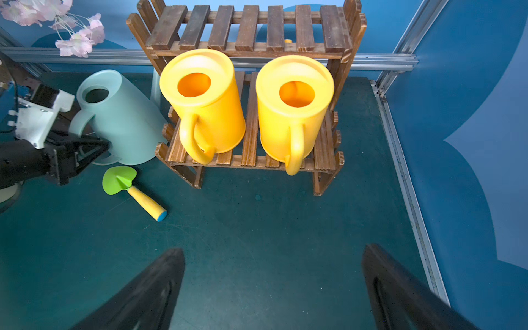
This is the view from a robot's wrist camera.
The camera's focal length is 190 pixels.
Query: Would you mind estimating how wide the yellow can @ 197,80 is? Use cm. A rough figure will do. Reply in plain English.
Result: 8 centimeters
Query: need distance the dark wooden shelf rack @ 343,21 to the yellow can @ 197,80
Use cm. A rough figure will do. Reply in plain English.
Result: 22 centimeters or so.
